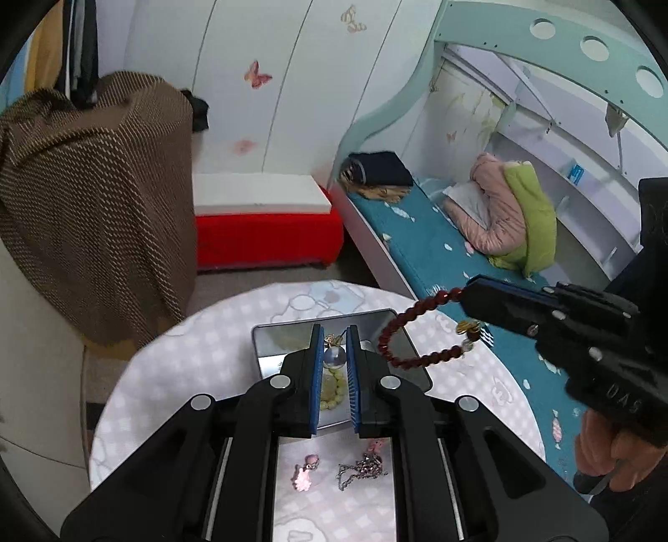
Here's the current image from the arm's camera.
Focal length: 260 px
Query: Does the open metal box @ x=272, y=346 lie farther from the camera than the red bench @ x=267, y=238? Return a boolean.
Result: false
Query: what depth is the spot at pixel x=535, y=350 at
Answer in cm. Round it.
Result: about 81 cm
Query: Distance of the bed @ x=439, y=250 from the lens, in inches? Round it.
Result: about 42 in
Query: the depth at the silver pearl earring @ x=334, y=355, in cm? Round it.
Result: about 12 cm
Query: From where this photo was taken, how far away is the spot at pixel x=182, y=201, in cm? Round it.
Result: about 68 cm
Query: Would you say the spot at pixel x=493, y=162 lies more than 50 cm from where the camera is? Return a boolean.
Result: true
